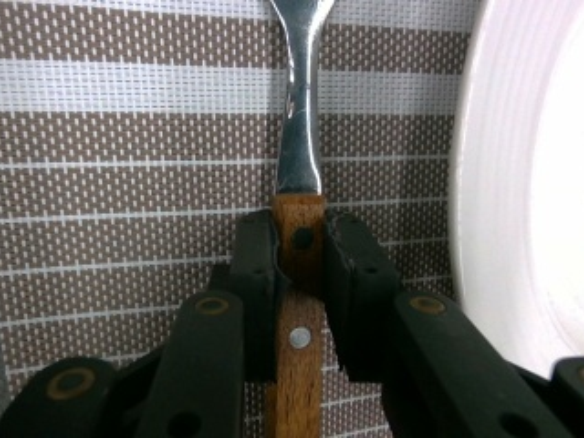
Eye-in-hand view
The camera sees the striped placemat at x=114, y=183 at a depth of 93 mm.
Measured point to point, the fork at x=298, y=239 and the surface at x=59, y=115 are 61 mm apart.
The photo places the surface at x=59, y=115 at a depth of 87 mm.
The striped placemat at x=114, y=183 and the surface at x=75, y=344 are 44 mm apart.
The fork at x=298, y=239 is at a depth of 88 mm.
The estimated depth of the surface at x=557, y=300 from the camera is 128 mm.
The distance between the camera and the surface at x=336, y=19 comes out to 101 mm.
